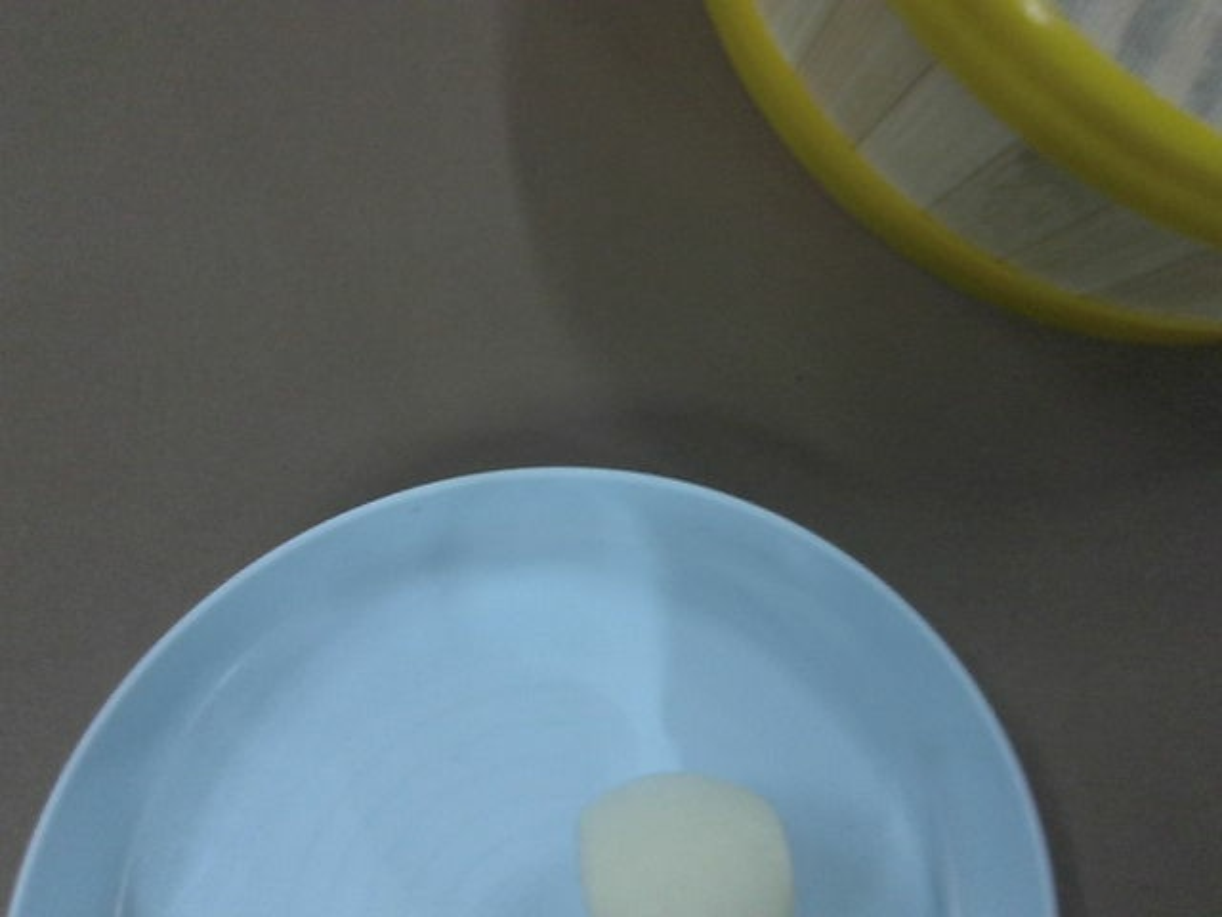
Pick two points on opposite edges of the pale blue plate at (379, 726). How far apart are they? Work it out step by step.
Actual size ~ 14.7 cm
Edges: (117, 693), (978, 693)
Size in pixels = 978 - 117 = 861 px
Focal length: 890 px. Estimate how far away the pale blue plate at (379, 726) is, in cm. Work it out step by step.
Depth = focal length * actual size / size in pixels = 890 * 14.7 / 861 = 15.2 cm
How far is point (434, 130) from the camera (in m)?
0.177
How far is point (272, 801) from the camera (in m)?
0.165
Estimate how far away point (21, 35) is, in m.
0.171
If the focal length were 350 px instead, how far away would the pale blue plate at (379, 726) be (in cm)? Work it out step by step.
Depth = focal length * actual size / size in pixels = 350 * 14.7 / 861 = 6.0 cm
